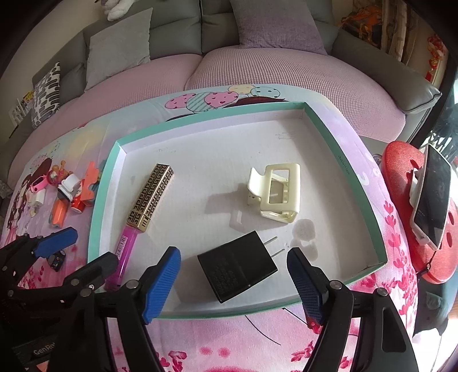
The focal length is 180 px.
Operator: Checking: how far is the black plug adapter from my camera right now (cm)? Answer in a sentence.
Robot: The camera is separated from the black plug adapter by 12.3 centimetres.
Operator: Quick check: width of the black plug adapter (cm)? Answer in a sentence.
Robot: The estimated width of the black plug adapter is 5.0 centimetres.
